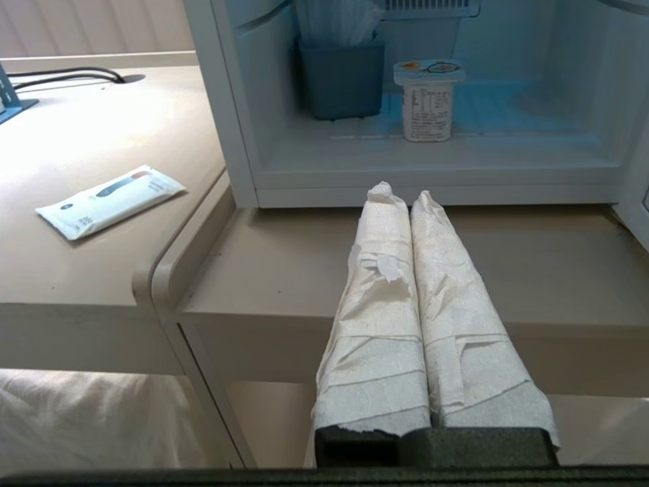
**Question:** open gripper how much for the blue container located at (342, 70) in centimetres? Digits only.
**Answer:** 8.0

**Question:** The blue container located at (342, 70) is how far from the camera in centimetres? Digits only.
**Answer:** 45.0

